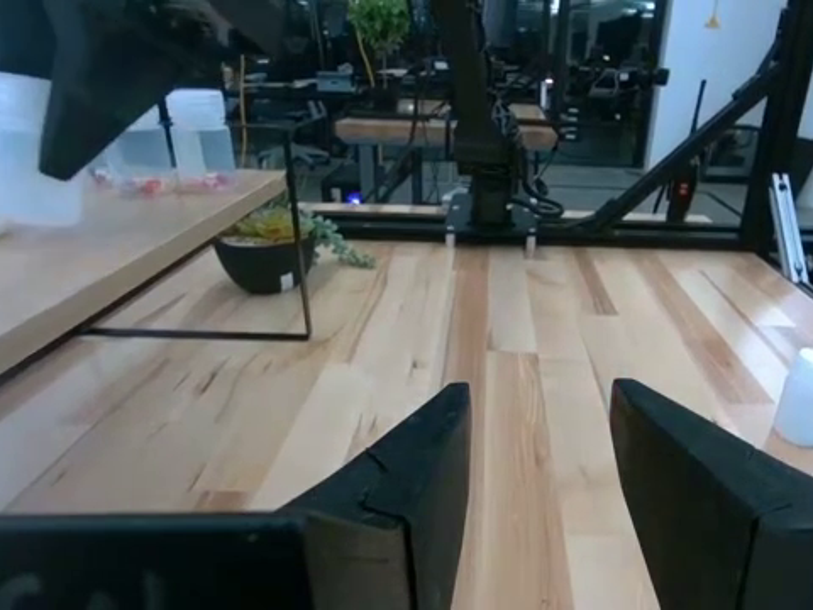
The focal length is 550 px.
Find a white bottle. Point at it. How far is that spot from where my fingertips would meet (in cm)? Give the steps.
Where the fingertips would meet: pixel (540, 407), depth: about 11.0 cm
White bottle: pixel (34, 197), depth: about 25.1 cm
Ahead = object depth - fingertip depth = 25.1 - 11.0 = 14.1 cm
Right of the fingertips: about -22.1 cm
Down from the fingertips: about -7.2 cm
Total distance = sqrt(ahead^2 + right^2 + down^2) = sqrt(14.1^2 + (-22.1)^2 + (-7.2)^2) = 27.2 cm
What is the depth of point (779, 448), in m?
0.372
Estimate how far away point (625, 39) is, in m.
3.492
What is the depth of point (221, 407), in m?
0.394
